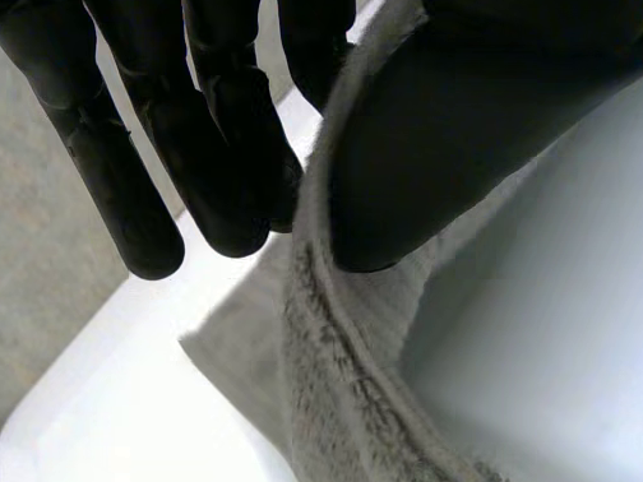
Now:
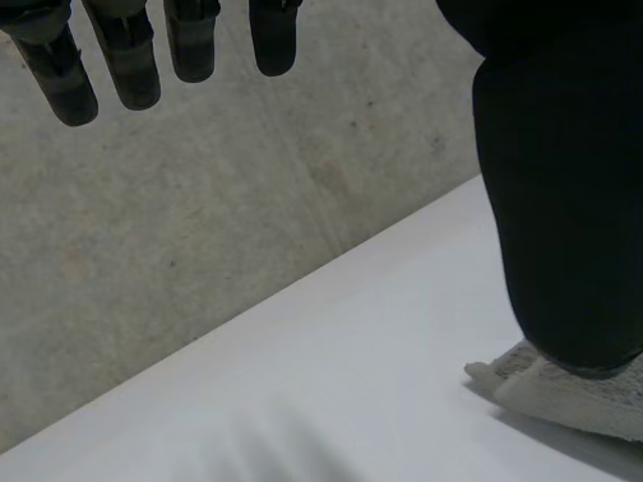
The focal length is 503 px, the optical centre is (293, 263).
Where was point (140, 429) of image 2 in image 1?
[144, 322]
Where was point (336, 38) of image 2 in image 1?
out of view
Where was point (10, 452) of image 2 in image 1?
[40, 381]
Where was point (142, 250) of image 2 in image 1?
[80, 182]
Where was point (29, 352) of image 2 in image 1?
[20, 300]
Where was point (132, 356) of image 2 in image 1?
[108, 275]
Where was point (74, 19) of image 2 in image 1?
out of view
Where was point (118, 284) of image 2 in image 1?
[71, 219]
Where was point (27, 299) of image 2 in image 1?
out of view
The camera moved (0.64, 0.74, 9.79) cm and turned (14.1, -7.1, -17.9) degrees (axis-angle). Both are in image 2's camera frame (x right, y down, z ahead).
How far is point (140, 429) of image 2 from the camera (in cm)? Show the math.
In image 1: (144, 322)
Lens distortion: small
Corrected for the turn = (144, 322) rotated by (-14.1, 7.1, 17.9) degrees = (173, 407)
Shift in x = 173 - 140 = 33 px
Pixels from centre = 173 - 293 = -120 px
Depth = (focal length * move right - pixels from centre * move ahead) / shift = (503 * 0.64 - (-120) * 9.79) / 33 = (321.92 - (-1174.8)) / 33 = 1496.72 / 33 = 45.4 cm
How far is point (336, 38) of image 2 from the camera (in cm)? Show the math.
In image 1: out of view, so can't triangulate
Depth: about 68.0 cm
